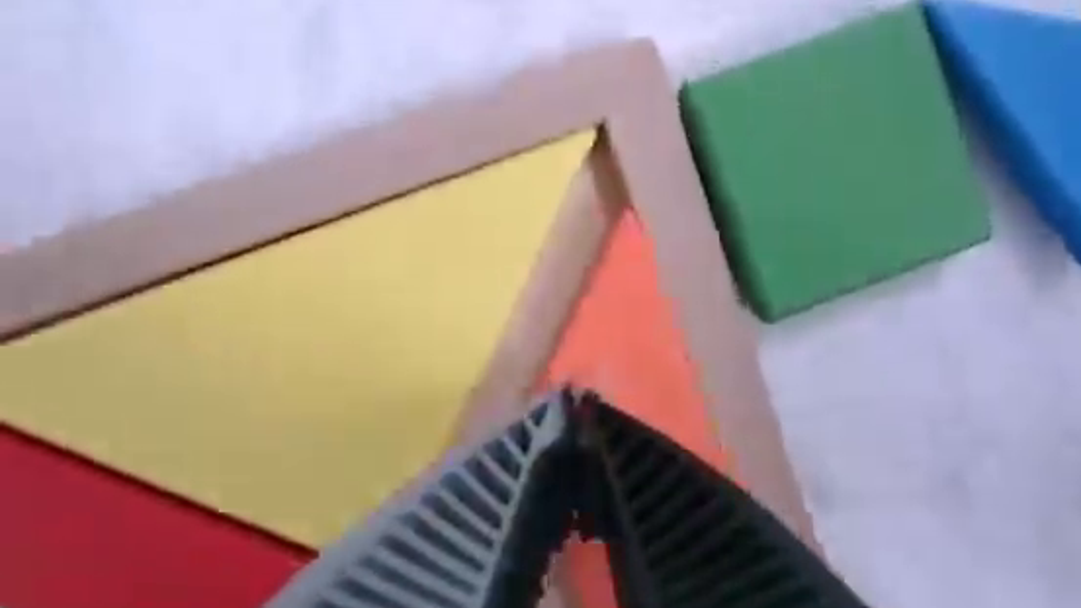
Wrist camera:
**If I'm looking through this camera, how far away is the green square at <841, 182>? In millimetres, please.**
119 millimetres

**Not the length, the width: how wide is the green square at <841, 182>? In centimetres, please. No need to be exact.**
3 centimetres

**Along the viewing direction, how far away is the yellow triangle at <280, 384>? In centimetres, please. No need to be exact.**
12 centimetres

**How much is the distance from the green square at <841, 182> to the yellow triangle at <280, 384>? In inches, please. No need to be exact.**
3 inches

